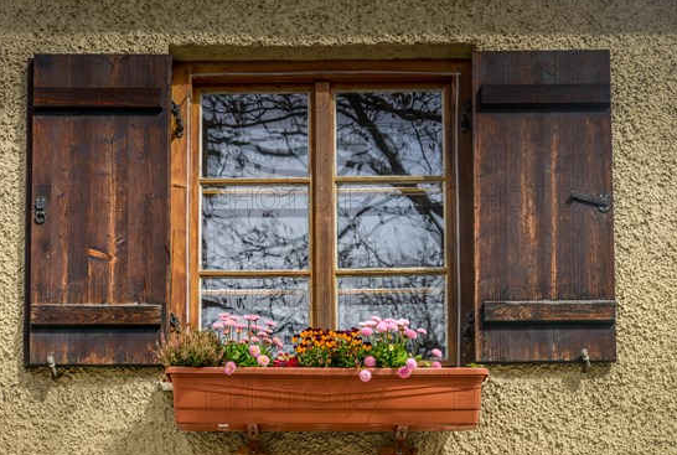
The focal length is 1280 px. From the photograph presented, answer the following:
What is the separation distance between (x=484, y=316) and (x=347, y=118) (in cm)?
104

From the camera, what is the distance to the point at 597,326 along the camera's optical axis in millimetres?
5018

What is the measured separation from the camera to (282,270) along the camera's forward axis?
207 inches

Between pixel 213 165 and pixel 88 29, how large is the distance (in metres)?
0.76

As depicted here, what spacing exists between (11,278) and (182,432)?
3.02 feet

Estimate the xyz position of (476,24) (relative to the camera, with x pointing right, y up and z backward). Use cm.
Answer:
(57, 83, -524)

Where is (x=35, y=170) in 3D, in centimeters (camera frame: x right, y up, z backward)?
(-121, 23, -511)

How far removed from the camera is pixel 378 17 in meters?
5.23

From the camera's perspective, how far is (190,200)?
17.3 feet

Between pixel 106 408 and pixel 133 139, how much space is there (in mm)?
1077

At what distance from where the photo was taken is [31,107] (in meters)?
5.21

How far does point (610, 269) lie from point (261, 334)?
140 cm

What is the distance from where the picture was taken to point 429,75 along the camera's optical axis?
17.6 ft

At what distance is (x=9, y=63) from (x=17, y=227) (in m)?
0.68

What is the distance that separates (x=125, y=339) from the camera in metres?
4.99

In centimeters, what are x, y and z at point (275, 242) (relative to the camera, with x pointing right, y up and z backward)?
(-26, -6, -531)

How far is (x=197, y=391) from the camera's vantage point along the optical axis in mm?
4633

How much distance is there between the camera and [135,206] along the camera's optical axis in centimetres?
509
